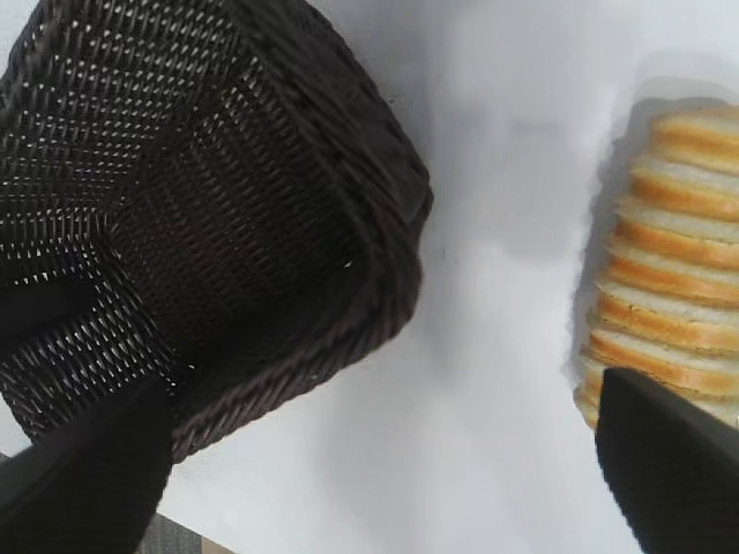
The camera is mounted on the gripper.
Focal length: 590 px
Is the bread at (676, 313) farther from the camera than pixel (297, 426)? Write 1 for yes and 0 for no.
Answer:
0
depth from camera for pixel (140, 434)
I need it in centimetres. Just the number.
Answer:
10.7
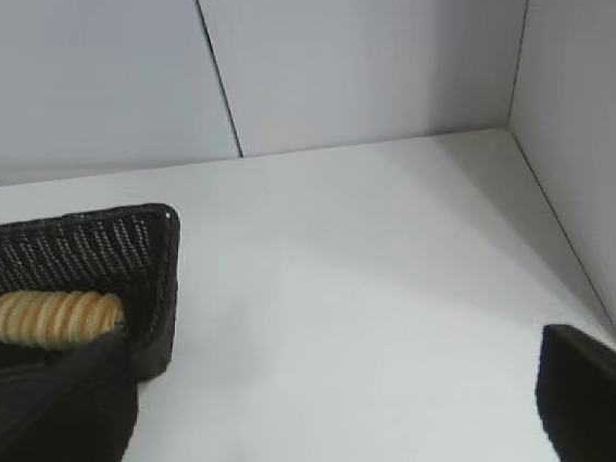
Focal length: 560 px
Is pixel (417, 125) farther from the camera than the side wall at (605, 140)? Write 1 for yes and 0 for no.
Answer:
1
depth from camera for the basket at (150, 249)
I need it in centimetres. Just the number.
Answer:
59.2
